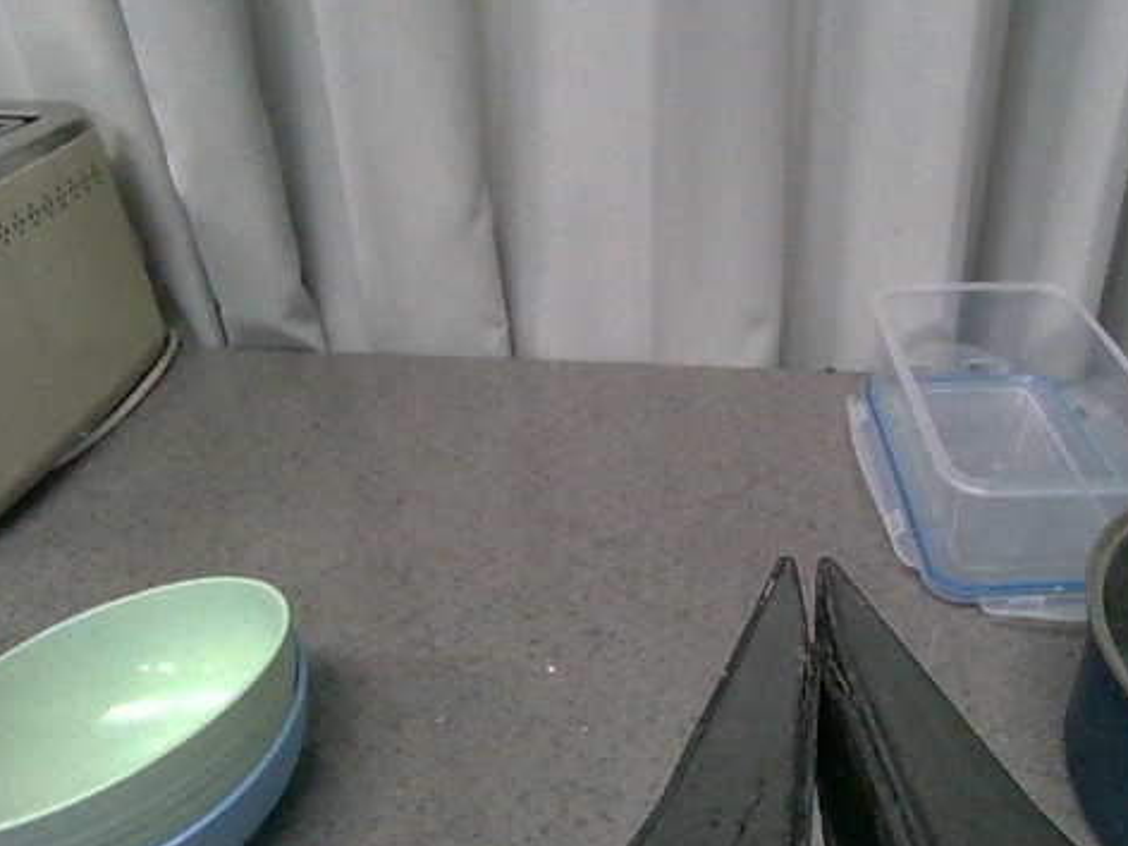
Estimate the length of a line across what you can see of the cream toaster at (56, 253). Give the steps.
Real span ~ 21.3 cm
Opposite edges: (56, 106), (56, 464)
Span in the image = 464 - 106 = 358 px
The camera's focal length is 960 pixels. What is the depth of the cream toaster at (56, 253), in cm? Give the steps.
Distance from the camera = focal length * real span / span in the image = 960 * 21.3 / 358 = 57.1 cm
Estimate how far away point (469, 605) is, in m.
0.468
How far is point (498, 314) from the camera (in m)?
0.658
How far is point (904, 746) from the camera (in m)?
0.072
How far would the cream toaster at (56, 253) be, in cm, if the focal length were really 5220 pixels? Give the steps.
Distance from the camera = focal length * real span / span in the image = 5220 * 21.3 / 358 = 310.6 cm
